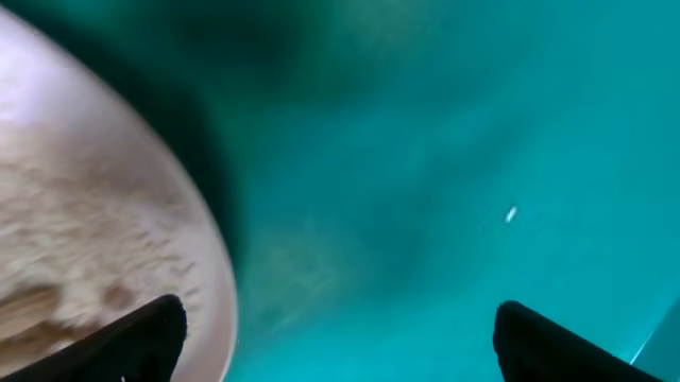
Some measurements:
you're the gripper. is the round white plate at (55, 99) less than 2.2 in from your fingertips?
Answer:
No.
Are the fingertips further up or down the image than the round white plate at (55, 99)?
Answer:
Down.
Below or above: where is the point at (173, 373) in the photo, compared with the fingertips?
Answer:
Below.
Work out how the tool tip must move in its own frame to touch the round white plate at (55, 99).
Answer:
Left 2.9 in, up 2.2 in, forward 0.7 in.
